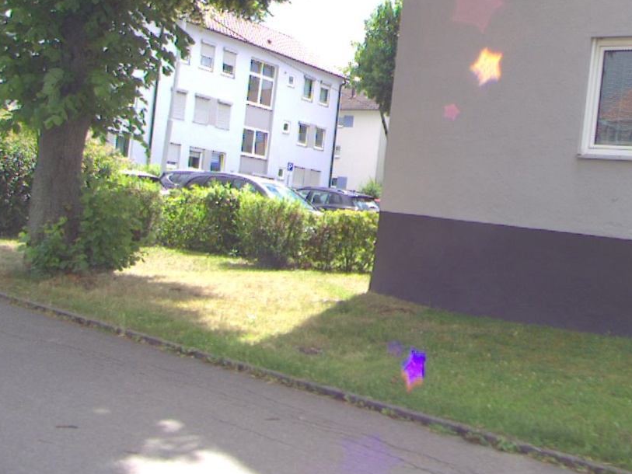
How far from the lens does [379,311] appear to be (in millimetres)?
9349

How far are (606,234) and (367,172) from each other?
5761 centimetres

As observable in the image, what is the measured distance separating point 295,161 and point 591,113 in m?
37.4

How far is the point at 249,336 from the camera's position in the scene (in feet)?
25.0

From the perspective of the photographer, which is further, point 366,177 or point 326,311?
point 366,177

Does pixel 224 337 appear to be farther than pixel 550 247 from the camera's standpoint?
No

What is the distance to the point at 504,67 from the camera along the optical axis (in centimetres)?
968

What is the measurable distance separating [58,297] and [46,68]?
2.83 meters

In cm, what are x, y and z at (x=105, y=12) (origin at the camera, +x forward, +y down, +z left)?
(971, -262, 250)

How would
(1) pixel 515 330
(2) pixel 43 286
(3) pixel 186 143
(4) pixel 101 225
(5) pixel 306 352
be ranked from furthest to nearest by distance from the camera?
(3) pixel 186 143
(4) pixel 101 225
(2) pixel 43 286
(1) pixel 515 330
(5) pixel 306 352

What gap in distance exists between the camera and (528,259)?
30.7 feet

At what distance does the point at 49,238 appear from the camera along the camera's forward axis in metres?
9.27

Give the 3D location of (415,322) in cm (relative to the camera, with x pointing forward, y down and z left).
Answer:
(888, 96, -117)

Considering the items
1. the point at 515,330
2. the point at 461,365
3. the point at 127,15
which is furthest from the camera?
the point at 127,15

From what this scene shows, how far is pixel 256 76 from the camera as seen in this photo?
1700 inches

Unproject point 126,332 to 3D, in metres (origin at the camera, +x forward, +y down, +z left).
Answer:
(7.23, 0.83, 1.69)

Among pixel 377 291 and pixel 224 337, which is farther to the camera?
pixel 377 291

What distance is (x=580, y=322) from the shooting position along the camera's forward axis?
883 cm

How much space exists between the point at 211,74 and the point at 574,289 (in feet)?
111

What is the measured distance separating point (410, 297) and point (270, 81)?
115 feet

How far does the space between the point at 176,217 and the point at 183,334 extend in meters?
9.02

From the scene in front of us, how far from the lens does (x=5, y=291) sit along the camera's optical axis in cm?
872

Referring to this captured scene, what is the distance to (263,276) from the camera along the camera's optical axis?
11595 mm
